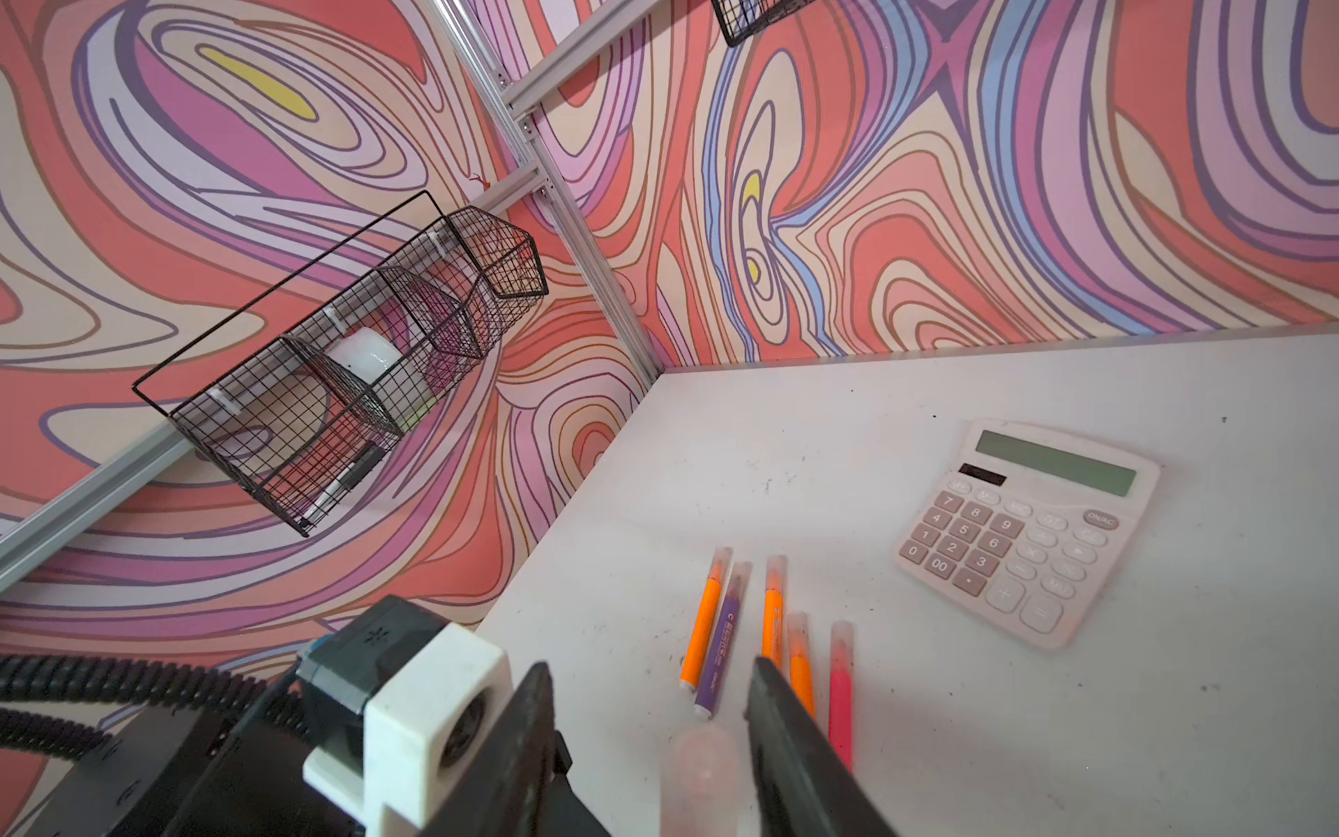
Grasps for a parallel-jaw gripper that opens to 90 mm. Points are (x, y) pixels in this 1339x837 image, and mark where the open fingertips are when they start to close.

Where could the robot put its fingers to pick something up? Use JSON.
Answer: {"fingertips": [[683, 619], [758, 625]]}

